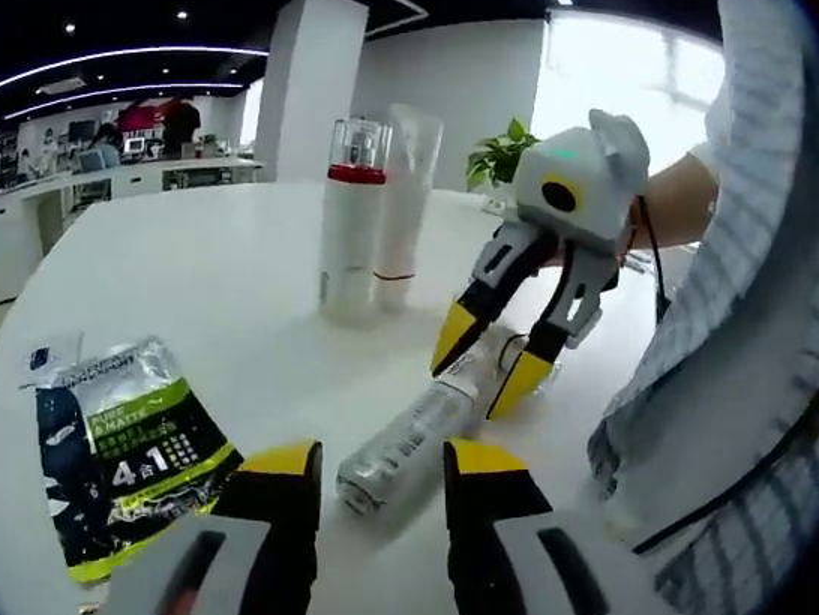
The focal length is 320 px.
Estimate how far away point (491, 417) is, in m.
0.177
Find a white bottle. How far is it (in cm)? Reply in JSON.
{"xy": [354, 176], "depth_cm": 22.1}
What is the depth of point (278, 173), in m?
2.326
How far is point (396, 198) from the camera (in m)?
0.258
